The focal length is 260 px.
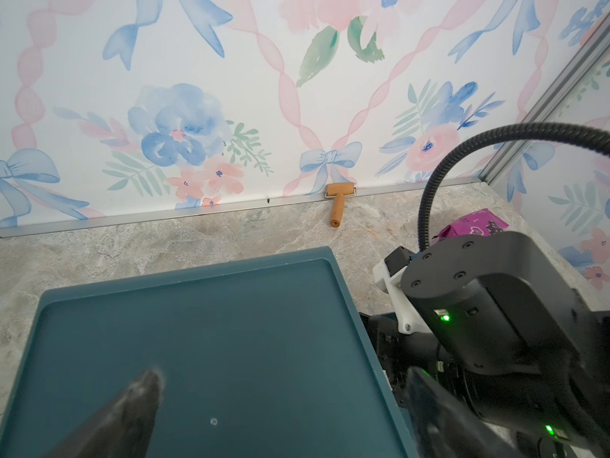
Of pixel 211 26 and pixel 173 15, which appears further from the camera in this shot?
pixel 211 26

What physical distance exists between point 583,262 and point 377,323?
2.189ft

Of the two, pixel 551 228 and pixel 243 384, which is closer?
pixel 243 384

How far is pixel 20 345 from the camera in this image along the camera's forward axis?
0.304 meters

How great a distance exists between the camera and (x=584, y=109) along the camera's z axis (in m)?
0.600

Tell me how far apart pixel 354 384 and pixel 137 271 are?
0.390 meters

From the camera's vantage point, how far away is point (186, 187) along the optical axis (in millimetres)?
487

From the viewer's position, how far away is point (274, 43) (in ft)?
1.253

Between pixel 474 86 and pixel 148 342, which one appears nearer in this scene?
pixel 148 342

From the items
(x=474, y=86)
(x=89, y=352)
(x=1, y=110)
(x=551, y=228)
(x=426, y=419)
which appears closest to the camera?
(x=426, y=419)

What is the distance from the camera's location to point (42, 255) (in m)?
0.381

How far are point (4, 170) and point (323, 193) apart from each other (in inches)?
21.98

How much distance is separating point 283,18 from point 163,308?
0.391 m

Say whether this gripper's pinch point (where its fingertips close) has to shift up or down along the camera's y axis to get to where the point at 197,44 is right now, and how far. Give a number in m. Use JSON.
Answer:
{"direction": "up", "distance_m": 0.292}

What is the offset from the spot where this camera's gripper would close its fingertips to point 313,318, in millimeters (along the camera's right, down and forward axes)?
(13, 5, 82)

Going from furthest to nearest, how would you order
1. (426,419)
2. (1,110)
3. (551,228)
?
1. (551,228)
2. (1,110)
3. (426,419)

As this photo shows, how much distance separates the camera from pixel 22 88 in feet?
1.007

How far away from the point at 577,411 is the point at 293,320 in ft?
0.506

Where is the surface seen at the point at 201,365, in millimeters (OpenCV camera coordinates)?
(-61, 75, 146)

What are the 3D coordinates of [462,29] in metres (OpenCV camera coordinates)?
(0.269, -0.321, 0.470)

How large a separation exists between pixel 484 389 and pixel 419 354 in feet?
0.162

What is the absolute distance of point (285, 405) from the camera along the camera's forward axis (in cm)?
14.2

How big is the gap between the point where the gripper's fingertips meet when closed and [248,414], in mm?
65

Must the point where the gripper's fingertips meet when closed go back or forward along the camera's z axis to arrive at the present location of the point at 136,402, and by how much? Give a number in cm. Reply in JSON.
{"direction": "back", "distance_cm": 2.0}

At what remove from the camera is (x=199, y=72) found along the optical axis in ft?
1.217

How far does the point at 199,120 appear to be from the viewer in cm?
41.5

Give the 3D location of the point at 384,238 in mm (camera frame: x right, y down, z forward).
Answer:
(160, 19, 544)
